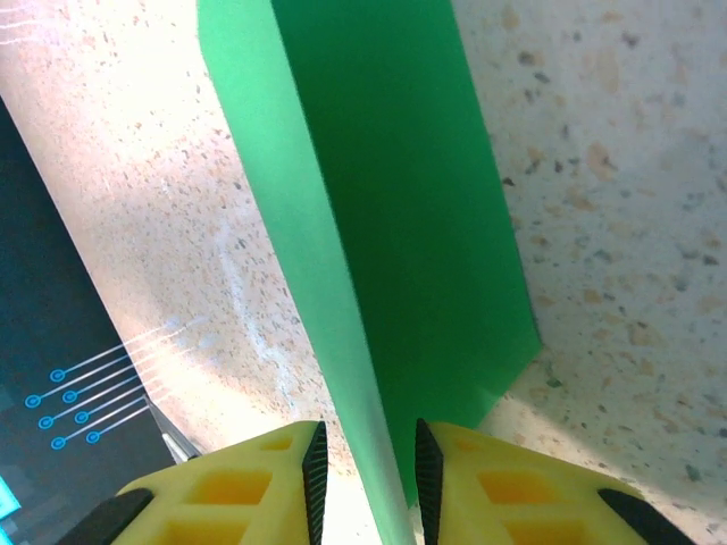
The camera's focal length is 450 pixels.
> I need the actual distance from the point at (64, 105) to the paper located at (409, 227), not the on-screen one. Report lengths in centimetres. Round it.
34 cm
> Has the paper located at (409, 227) got more than 10 cm of space between it and the camera?
No
> Quick one: the point at (142, 72) nearer the lens than the point at (39, 349)?
Yes
> What distance is the point at (534, 372) from the camera at (centimetres)? Round it.
9 cm
> How far is the point at (64, 105) from me, looking through this camera (centimetres)? Round it.
31 cm
> I want to know how far the point at (151, 411) is from the camera. Report lengths in centimetres. Round it.
70 cm
> Distance between the point at (300, 359) and the point at (39, 349) please
Report lengths in centimetres. Round it.
60 cm
> Out of the point at (300, 359) and the point at (70, 518), which one is the farther away?
The point at (70, 518)
